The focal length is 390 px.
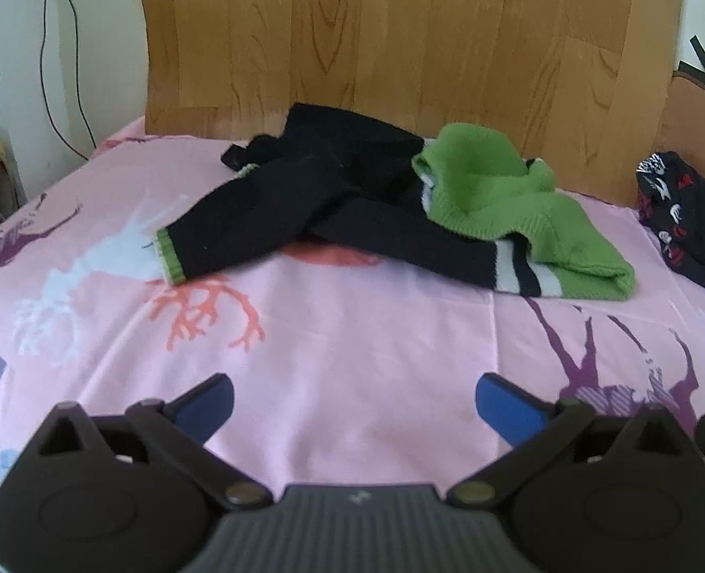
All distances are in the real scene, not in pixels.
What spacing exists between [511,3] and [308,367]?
0.471 metres

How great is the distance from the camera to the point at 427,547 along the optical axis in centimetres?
4.6

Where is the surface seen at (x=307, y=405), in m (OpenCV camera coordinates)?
(-0.024, 0.063, 0.195)

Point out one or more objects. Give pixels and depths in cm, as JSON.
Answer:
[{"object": "pink sheet", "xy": [350, 346], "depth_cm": 22.9}, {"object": "wooden headboard", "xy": [402, 25], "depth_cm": 39.6}]

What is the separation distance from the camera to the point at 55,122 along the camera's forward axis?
472mm

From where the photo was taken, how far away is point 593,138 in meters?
0.432

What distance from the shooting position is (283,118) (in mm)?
495

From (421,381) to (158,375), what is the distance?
0.152 meters

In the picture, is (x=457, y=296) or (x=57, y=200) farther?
(x=57, y=200)

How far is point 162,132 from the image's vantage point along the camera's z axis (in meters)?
0.514

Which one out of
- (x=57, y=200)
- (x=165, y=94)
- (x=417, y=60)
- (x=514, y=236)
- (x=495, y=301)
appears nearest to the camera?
(x=495, y=301)

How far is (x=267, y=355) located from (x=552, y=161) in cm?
46.7

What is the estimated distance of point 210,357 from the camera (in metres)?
0.213

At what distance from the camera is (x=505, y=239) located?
0.301m

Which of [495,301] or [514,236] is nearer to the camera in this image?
[495,301]

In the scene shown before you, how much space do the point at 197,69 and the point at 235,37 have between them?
0.254 ft

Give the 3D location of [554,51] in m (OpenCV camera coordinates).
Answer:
(0.257, -0.303, 0.376)

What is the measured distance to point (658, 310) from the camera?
0.276 metres
